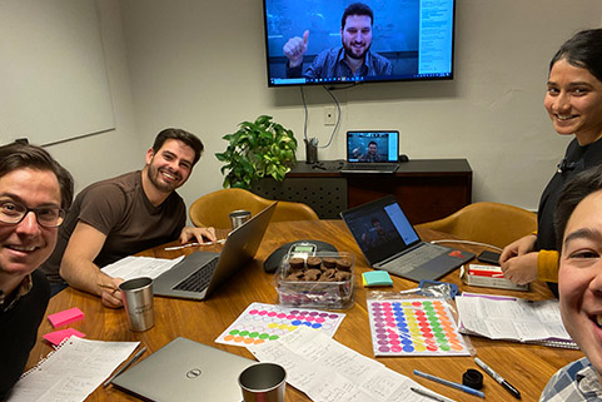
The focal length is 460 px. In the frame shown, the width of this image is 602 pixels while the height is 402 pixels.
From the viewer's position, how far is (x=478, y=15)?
3220 mm

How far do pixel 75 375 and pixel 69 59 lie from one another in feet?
8.72

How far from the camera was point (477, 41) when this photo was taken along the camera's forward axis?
3.26 meters

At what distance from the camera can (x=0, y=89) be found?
8.45 feet

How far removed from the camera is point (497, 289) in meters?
1.46

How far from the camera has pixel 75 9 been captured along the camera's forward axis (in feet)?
10.7

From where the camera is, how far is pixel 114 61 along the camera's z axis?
372cm

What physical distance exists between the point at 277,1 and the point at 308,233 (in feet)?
6.83

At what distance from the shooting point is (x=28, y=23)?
280 centimetres

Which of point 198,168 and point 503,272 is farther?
point 198,168

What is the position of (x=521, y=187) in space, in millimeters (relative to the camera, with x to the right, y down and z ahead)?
(1676, -105, 3440)

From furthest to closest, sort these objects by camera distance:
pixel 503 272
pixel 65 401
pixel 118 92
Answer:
pixel 118 92 > pixel 503 272 > pixel 65 401

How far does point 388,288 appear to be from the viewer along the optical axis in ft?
4.90

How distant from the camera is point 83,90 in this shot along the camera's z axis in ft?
10.8

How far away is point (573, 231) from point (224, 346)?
0.86 m

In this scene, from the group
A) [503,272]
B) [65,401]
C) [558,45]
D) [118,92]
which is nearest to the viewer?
[65,401]

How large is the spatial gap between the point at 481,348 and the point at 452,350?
0.25 ft

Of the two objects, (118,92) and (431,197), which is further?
(118,92)

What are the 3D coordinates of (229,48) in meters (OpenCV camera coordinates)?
(-0.56, -1.21, 3.68)

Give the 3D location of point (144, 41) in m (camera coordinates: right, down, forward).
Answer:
(-1.28, -1.30, 3.82)

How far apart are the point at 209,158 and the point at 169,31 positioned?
1.05 meters

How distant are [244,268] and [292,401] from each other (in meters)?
0.78

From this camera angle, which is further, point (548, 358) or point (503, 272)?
point (503, 272)
